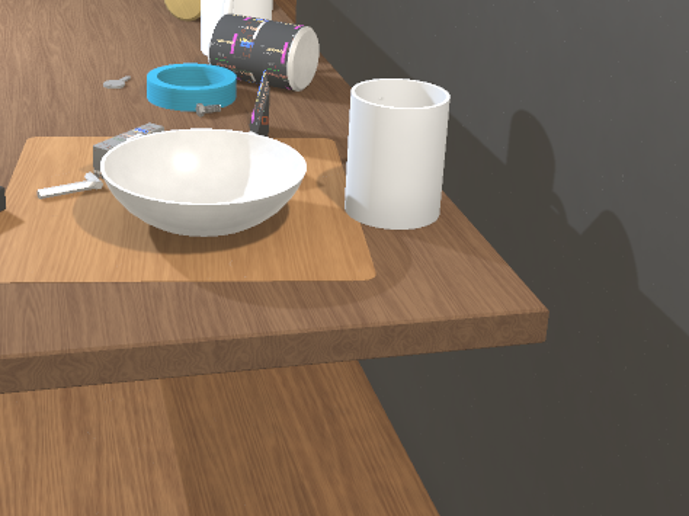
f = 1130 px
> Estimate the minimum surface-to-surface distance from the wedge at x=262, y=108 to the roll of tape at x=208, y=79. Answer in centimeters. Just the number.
6
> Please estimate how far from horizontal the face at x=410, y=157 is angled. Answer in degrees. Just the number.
90
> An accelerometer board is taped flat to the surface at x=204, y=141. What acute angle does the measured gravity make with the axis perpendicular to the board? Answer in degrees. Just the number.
65
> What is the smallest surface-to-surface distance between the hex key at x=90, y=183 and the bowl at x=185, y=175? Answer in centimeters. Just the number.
4
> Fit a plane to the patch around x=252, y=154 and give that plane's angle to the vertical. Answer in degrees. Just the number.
31
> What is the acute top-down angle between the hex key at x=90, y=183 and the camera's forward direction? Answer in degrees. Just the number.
54
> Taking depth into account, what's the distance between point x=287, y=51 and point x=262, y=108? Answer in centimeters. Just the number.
15
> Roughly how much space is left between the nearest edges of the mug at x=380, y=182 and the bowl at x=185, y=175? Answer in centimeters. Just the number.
4
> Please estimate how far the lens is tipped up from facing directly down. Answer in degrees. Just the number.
64
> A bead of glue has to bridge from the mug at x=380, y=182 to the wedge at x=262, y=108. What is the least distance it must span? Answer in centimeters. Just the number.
11
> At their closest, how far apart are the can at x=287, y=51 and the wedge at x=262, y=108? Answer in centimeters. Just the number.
9
